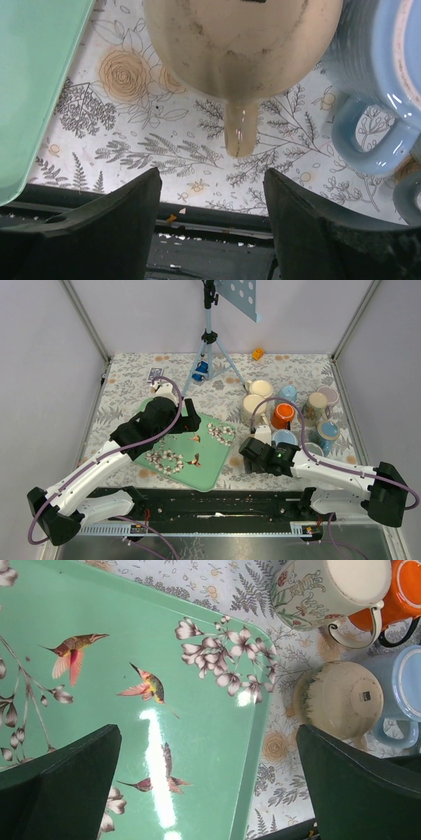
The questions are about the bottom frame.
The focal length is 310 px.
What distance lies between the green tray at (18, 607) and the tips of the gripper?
approx. 275 mm
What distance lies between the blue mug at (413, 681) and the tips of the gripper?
approx. 358 mm
